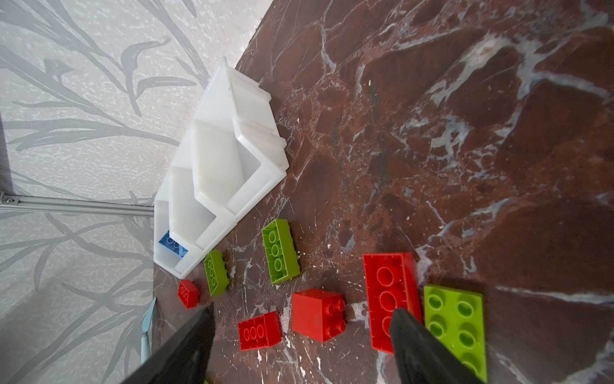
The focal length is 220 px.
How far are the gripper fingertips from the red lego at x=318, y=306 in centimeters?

10.7cm

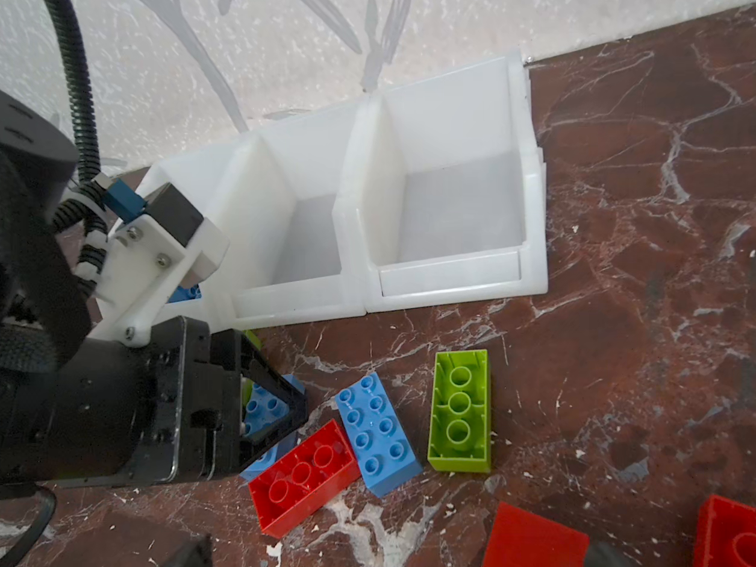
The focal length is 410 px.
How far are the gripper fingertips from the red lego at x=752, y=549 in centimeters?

16.5cm

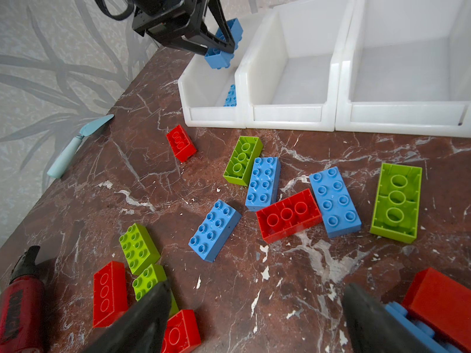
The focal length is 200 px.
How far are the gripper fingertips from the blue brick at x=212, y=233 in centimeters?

14.6cm

